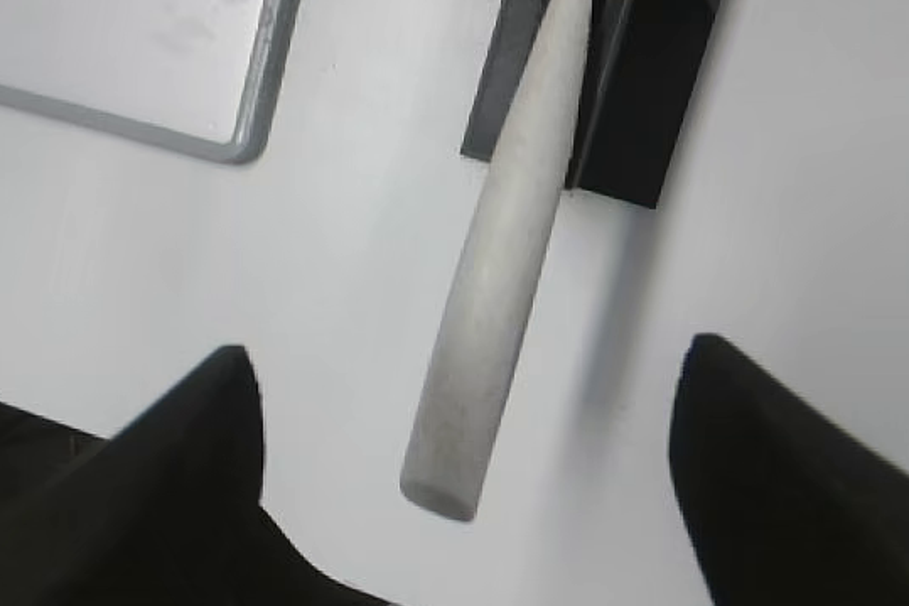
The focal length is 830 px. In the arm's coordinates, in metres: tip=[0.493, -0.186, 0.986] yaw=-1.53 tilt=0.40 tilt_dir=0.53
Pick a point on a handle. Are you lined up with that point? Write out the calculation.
Handle: pixel (491, 299)
Where the gripper would land: (520, 328)
Error right in the image ≈ -0.006 m
Error up in the image ≈ 0.006 m
Image right, in the arm's axes = (cos(yaw), sin(yaw)) = (cos(-1.53), sin(-1.53)) = (0.041, -0.999)
Image up, in the arm's axes = (-sin(yaw), cos(yaw)) = (0.999, 0.041)
Move = error right × image right + error up × image up = -0.006 × (0.041, -0.999) + 0.006 × (0.999, 0.041) = (0.006, 0.006) m
Goal = tip + move = (0.493, -0.186) + (0.006, 0.006) = (0.499, -0.180) m
Length of the move = √(0.006² + 0.006²) = 0.008 m
Lined up (within 0.02 m)? 0.008 < 0.02, so yes
